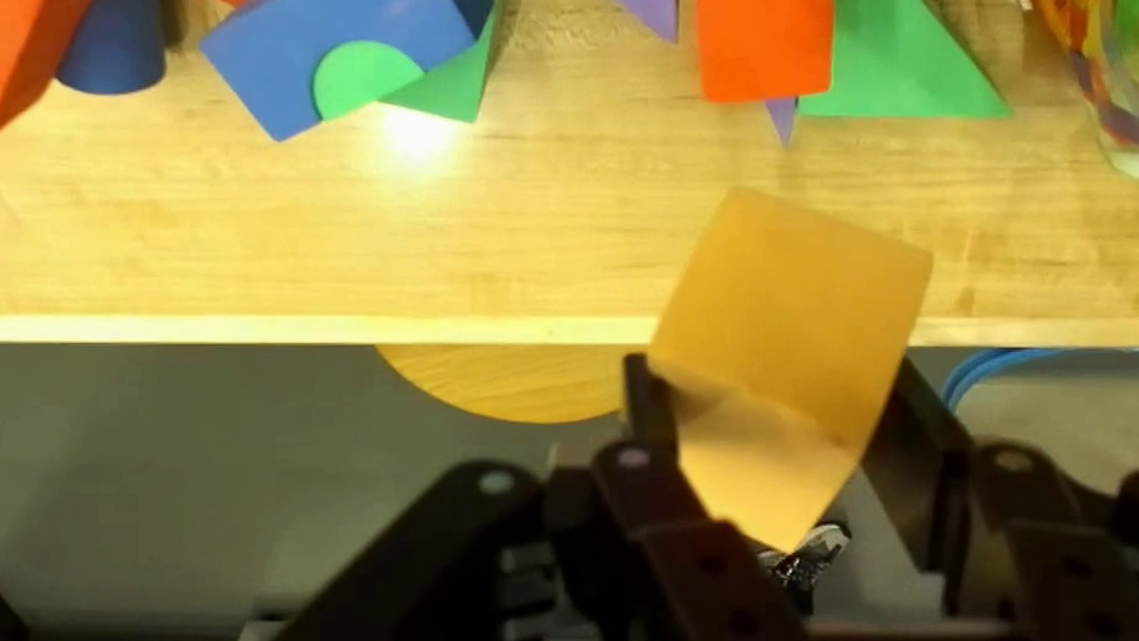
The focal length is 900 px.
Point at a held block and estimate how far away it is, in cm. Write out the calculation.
Location: (805, 307)
Endpoints: (658, 323), (881, 412)
Size in the image = √((881 − 658)² + (412 − 323)²) = 240 px
Physical size ≈ 3.8 cm
Distance from the camera = focal length × physical size ÷ size in the image = 900 × 3.8 ÷ 240 = 14.2 cm
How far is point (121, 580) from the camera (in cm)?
251.1
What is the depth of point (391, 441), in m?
2.061
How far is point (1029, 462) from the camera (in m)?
0.124
